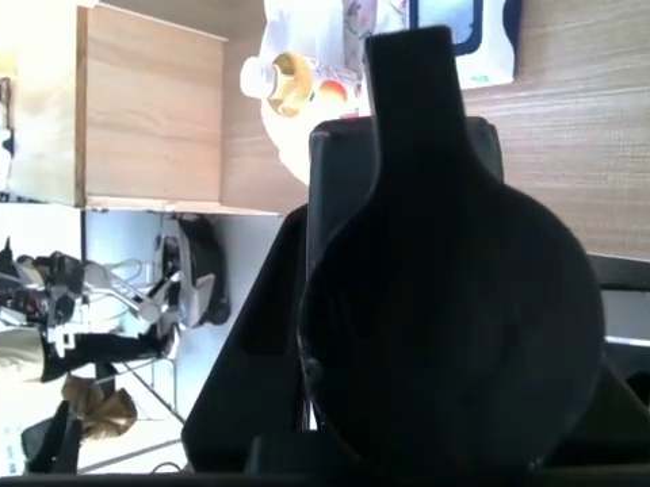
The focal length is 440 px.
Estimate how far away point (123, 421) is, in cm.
275.6
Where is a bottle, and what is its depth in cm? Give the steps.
Position in the image: (301, 85)
Endpoints: (299, 114), (301, 56)
Size in the image = sqrt((301 - 299)^2 + (114 - 56)^2) = 58 px
Actual size: about 6.2 cm
Depth = focal length * actual size / size in the image = 440 * 6.2 / 58 = 47.0 cm
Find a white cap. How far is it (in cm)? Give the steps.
Position in the image: (259, 72)
Endpoints: (257, 58), (257, 98)
Size in the image = 98 - 58 = 40 px
Actual size: about 4.0 cm
Depth = focal length * actual size / size in the image = 440 * 4.0 / 40 = 44.0 cm
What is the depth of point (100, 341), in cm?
286.8
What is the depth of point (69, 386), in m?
2.685
